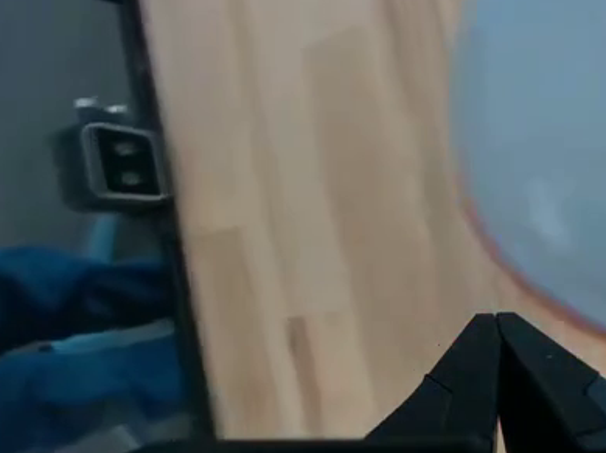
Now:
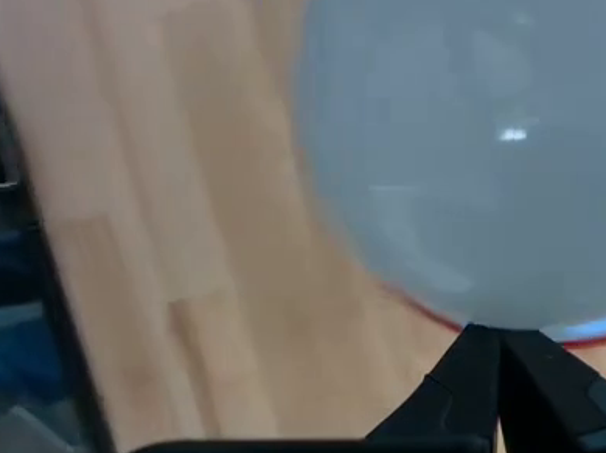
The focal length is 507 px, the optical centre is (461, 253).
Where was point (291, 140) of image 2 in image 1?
[421, 161]
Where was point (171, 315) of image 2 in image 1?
[289, 331]
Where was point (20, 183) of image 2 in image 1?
[169, 197]
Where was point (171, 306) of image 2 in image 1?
[290, 322]
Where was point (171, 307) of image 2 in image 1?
[290, 324]
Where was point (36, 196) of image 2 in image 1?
[180, 209]
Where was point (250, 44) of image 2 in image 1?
[389, 69]
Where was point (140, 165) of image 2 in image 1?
[275, 183]
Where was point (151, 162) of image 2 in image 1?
[285, 180]
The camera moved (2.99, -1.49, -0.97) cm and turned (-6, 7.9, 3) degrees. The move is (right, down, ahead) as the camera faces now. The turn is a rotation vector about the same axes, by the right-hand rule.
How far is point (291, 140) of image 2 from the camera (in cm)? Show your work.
Same point in image 1: (421, 161)
Lens distortion: small
Corrected for the turn = (421, 161) rotated by (6, -7.9, -3) degrees = (341, 106)
Disparity in x = 341 - 291 = 50 px
Pixels from centre = 341 - 461 = -120 px
Depth = (focal length * move right - pixels from centre * move ahead) / disparity = (507 * 2.99 - (-120) * (-0.97)) / 50 = (1515.93 - 116.4) / 50 = 1399.53 / 50 = 28.0 cm
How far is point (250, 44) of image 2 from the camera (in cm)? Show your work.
Same point in image 1: (389, 69)
Lens distortion: small
Corrected for the turn = (389, 69) rotated by (6, -7.9, -3) degrees = (299, 5)
Disparity in x = 299 - 250 = 49 px
Pixels from centre = 299 - 461 = -162 px
Depth = (focal length * move right - pixels from centre * move ahead) / disparity = (507 * 2.99 - (-162) * (-0.97)) / 49 = (1515.93 - 157.14) / 49 = 1358.79 / 49 = 27.7 cm
